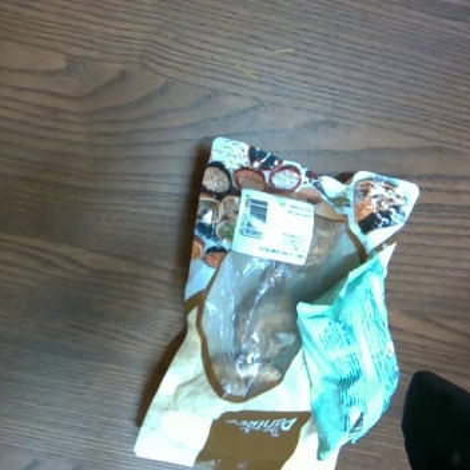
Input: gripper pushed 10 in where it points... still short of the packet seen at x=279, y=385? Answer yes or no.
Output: no
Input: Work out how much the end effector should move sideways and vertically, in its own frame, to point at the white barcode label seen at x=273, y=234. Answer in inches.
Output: 2.6 in right, then 1.7 in down
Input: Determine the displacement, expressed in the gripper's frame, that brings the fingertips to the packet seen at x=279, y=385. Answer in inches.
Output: 2.9 in right, then 5.7 in down, then 5.9 in forward
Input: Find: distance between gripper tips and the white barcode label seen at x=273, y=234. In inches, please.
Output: 7.7 in
